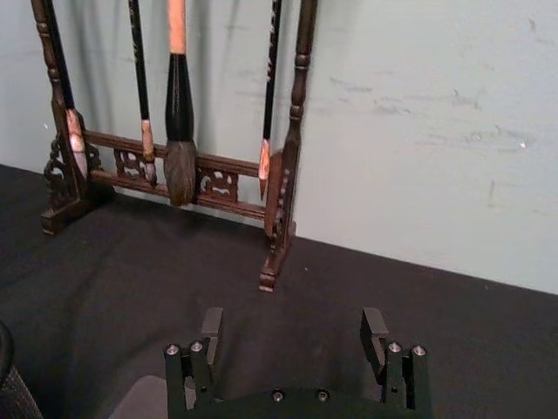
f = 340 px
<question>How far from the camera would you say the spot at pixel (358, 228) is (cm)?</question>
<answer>38.1cm</answer>
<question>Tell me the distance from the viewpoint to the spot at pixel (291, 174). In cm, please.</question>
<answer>31.2cm</answer>
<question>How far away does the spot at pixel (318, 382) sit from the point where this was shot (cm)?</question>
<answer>25.0cm</answer>
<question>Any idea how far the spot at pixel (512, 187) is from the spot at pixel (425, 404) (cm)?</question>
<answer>27.5cm</answer>
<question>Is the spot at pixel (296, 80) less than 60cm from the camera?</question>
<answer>yes</answer>
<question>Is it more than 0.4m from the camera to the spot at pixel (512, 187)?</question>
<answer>no</answer>
